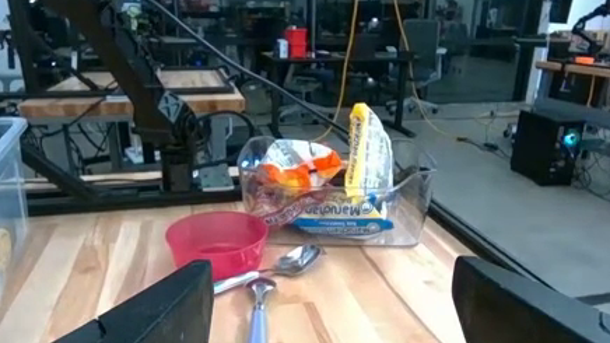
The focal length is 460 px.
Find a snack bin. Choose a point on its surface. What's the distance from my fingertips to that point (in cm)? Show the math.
Where the fingertips would meet: at (345, 283), depth ~ 10.9 cm
Snack bin: at (365, 217), depth ~ 58.9 cm
Ahead = object depth - fingertip depth = 58.9 - 10.9 = 48.0 cm
Right of the fingertips ~ 7.3 cm
Down from the fingertips ~ -0.3 cm
Distance = sqrt(ahead**2 + right**2 + down**2) = sqrt(48.0**2 + 7.3**2 + (-0.3)**2) = 48.6 cm
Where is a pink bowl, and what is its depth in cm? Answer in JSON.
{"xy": [220, 237], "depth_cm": 58.8}
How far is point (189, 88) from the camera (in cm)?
180.5
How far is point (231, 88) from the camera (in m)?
1.848
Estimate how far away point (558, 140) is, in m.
3.088
